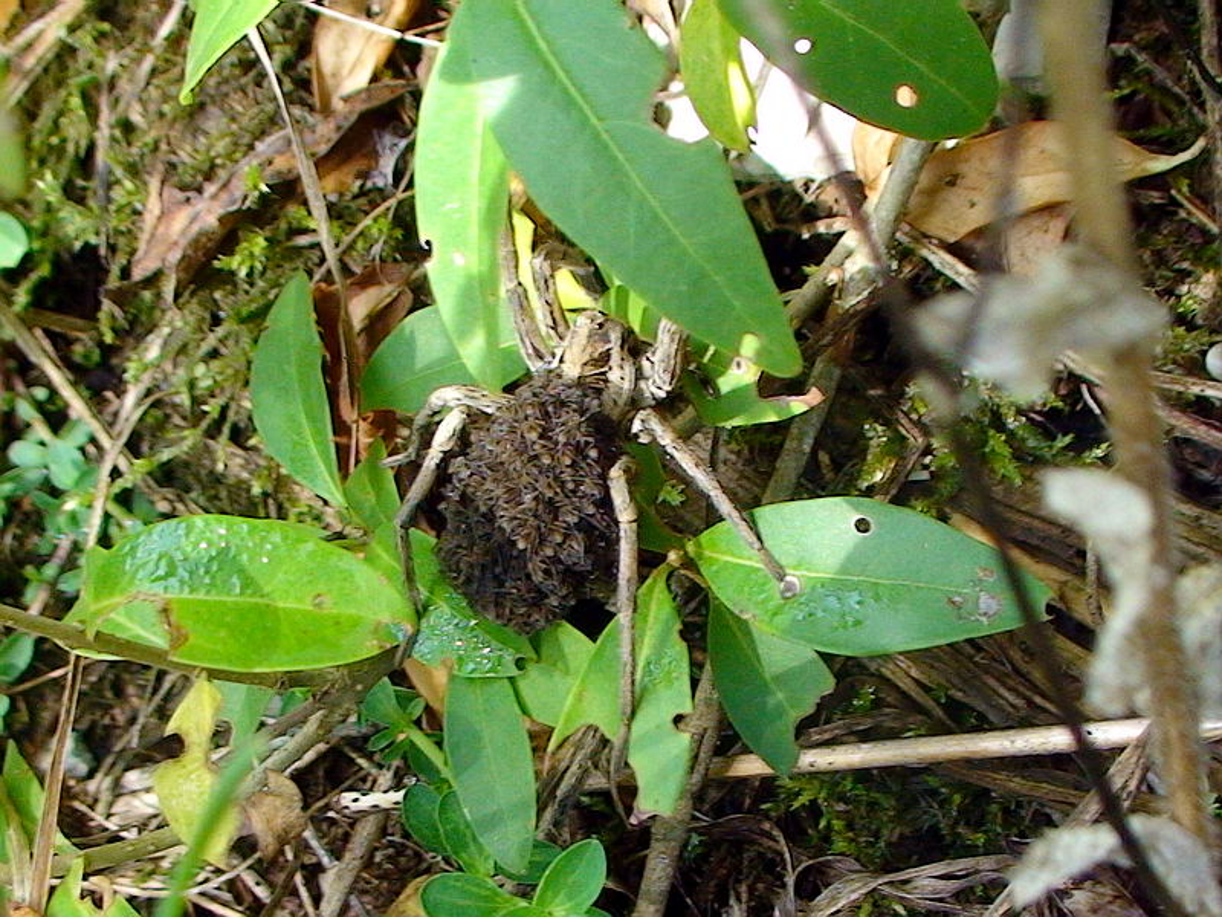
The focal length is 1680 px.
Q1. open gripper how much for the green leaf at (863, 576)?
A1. 1.4 cm

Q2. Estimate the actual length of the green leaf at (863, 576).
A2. That's around 3.2 cm.

